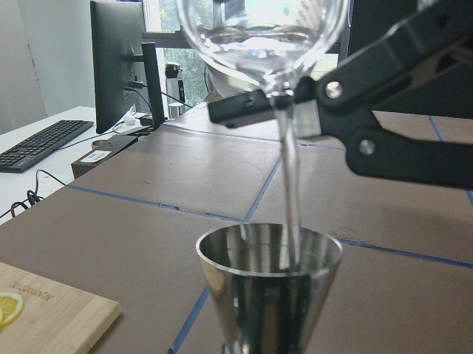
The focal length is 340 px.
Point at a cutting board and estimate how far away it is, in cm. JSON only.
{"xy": [63, 318], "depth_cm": 39.9}
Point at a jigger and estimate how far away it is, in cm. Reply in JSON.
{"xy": [270, 304], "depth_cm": 18.4}
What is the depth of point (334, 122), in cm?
16.5
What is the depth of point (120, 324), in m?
0.42
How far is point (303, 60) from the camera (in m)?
0.17
